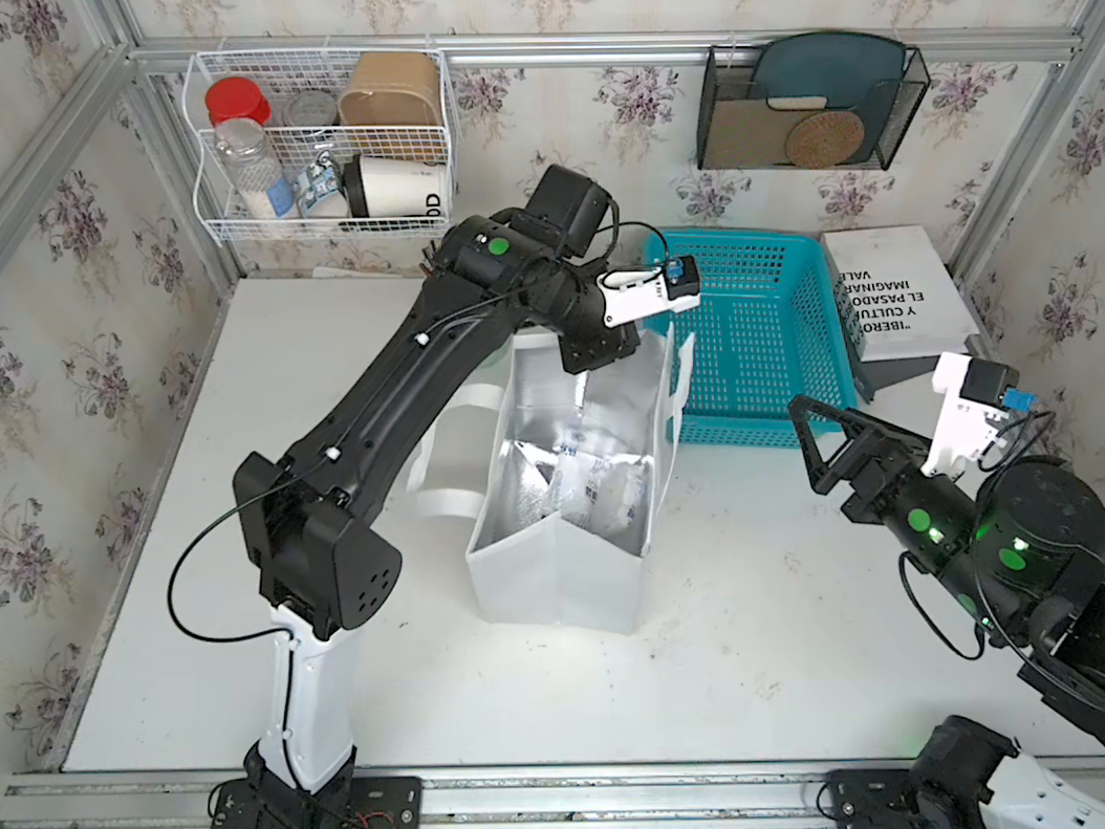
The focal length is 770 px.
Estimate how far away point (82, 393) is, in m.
0.910
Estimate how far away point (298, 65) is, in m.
0.954
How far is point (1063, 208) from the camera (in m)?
1.044
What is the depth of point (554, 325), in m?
0.674
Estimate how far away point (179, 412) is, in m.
1.111
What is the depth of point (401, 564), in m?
0.564
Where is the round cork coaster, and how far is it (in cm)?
(815, 139), 99.3 cm
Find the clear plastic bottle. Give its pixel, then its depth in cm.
(251, 172), 93.3 cm
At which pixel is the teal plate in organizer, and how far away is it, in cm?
(837, 72), 94.5 cm
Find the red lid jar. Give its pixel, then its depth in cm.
(230, 97), 94.0 cm
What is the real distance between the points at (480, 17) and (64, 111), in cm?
48.7
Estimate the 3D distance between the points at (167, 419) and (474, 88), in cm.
63.9
